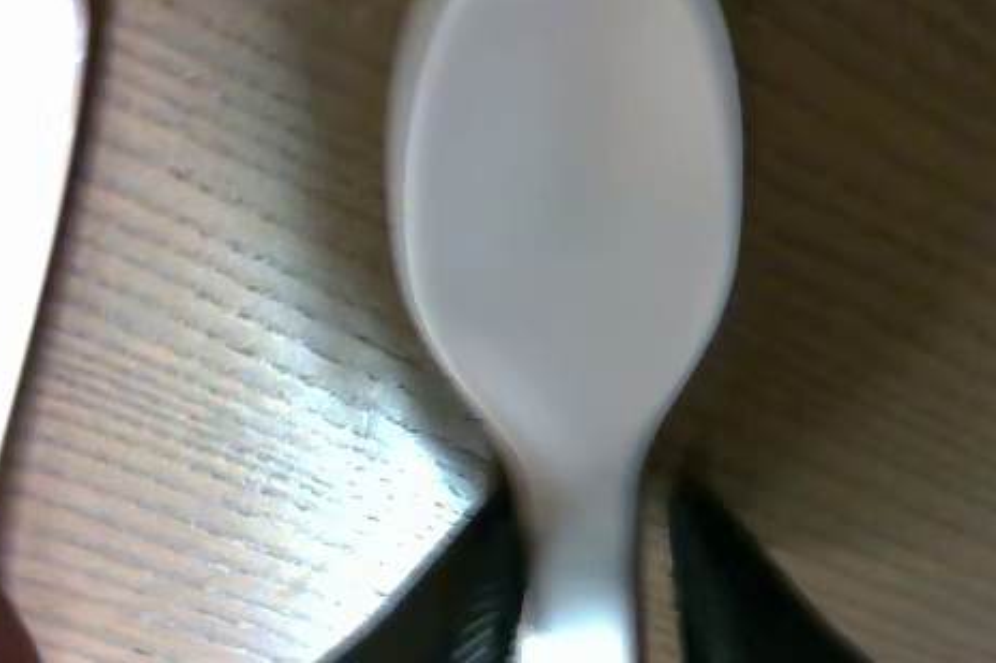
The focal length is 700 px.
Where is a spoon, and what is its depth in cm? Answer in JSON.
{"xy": [565, 168], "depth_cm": 7.0}
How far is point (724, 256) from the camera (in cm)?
7.6
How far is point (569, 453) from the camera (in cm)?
8.4
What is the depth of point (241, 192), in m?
0.075
